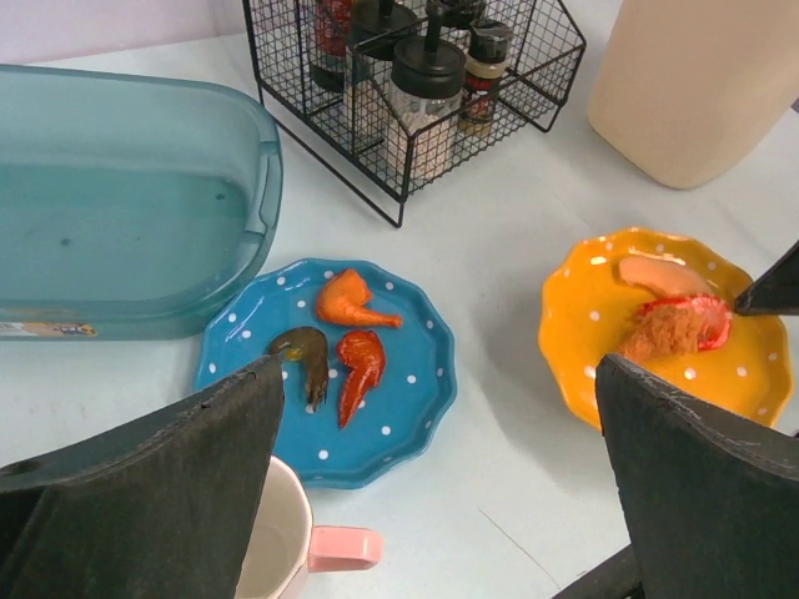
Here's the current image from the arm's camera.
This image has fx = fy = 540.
left or right from the jaws to the pink mug: left
left or right from the jaws to the rack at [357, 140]: left
left or right from the jaws to the orange dotted plate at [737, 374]: right
measured depth of the rack: 53.4 cm
